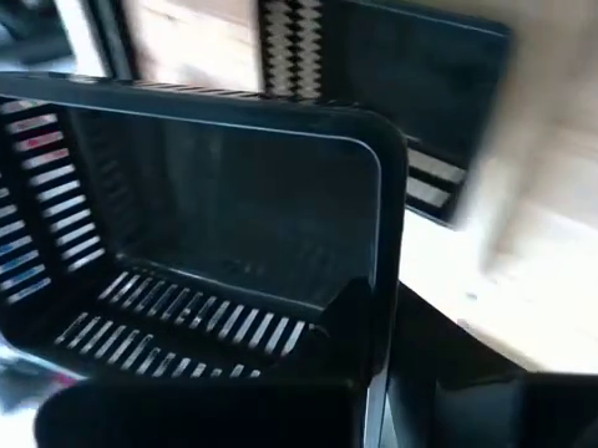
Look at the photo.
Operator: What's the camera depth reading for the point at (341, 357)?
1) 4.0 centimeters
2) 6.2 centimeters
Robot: 2) 6.2 centimeters
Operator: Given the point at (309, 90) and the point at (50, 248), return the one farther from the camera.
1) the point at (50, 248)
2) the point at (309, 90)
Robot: 2) the point at (309, 90)
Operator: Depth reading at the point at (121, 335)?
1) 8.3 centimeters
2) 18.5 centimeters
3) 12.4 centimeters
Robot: 2) 18.5 centimeters
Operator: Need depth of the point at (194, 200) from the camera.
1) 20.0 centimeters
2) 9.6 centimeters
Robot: 1) 20.0 centimeters
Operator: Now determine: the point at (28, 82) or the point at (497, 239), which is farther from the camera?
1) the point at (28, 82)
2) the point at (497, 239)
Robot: 2) the point at (497, 239)
